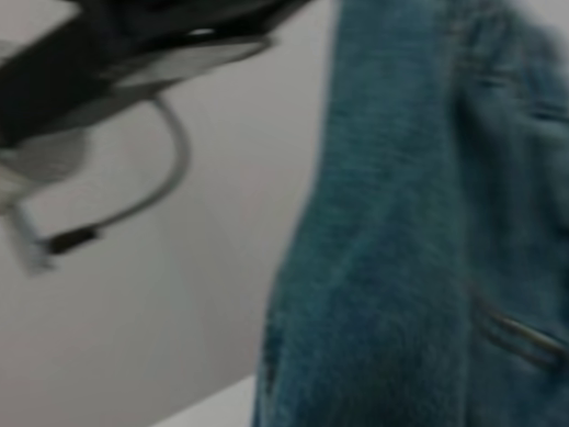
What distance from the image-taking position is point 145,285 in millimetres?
1373

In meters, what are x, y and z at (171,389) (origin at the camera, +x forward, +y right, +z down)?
(1.457, -0.244, 0.381)

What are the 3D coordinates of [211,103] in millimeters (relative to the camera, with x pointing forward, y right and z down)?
(1019, -111, -167)

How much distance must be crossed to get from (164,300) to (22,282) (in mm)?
279

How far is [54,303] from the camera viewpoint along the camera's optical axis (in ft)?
4.514

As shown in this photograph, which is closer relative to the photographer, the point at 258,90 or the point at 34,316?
the point at 258,90

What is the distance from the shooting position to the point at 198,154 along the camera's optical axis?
1.095 meters

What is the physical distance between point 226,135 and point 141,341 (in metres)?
0.584

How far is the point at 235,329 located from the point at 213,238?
213 mm

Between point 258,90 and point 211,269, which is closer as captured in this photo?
point 258,90

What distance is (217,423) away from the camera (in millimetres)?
612

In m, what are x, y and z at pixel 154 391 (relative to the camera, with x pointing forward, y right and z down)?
(1.463, -0.283, 0.387)

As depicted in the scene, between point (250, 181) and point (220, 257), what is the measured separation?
0.233 metres

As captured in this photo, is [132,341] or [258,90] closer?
[258,90]

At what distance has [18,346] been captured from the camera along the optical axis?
4.600 feet

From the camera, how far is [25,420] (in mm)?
1442

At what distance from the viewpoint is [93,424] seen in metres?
1.462

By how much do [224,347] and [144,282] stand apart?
21.0cm

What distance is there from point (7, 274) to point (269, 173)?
2.204 ft

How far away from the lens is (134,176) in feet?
4.611

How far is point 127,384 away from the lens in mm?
1445
